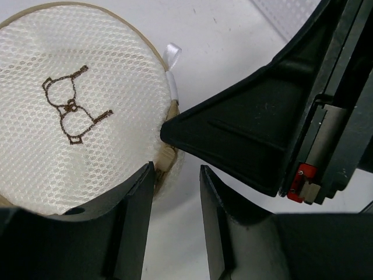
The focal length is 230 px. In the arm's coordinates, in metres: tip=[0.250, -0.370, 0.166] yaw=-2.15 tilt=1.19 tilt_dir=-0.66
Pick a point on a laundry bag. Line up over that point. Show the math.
Laundry bag: at (35, 146)
Going straight down, the gripper lands at: (175, 169)
Gap right in the picture ~ -0.097 m
Gap up in the picture ~ 0.014 m
Picture right, in the arm's axes = (cos(yaw), sin(yaw)) = (cos(-2.15), sin(-2.15)) = (-0.547, -0.837)
Picture up, in the arm's axes = (-sin(yaw), cos(yaw)) = (0.837, -0.547)
Move = gap right * picture right + gap up * picture up = -0.097 * (-0.547, -0.837) + 0.014 * (0.837, -0.547) = (0.065, 0.074) m
Goal = tip + move = (0.250, -0.370) + (0.065, 0.074) = (0.315, -0.296) m
Distance to move = sqrt(0.065**2 + 0.074**2) = 0.098 m
Lined up already (within 0.02 m)? 0.098 >= 0.02, so no
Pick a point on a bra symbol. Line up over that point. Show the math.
Bra symbol: at (72, 105)
Going straight down, the gripper lands at: (175, 169)
Gap right in the picture ~ -0.074 m
Gap up in the picture ~ 0.044 m
Picture right, in the arm's axes = (cos(yaw), sin(yaw)) = (cos(-2.15), sin(-2.15)) = (-0.547, -0.837)
Picture up, in the arm's axes = (-sin(yaw), cos(yaw)) = (0.837, -0.547)
Move = gap right * picture right + gap up * picture up = -0.074 * (-0.547, -0.837) + 0.044 * (0.837, -0.547) = (0.077, 0.038) m
Goal = tip + move = (0.250, -0.370) + (0.077, 0.038) = (0.327, -0.332) m
Distance to move = sqrt(0.077**2 + 0.038**2) = 0.086 m
Lined up already (within 0.02 m)? 0.086 >= 0.02, so no
